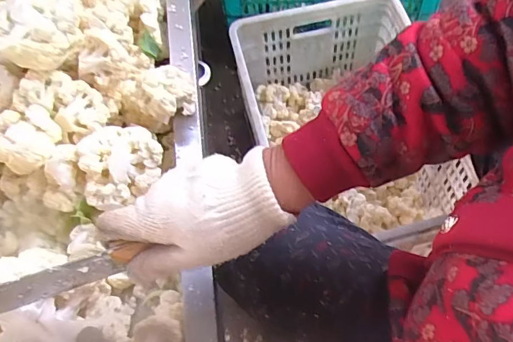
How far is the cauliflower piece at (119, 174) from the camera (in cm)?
48.8
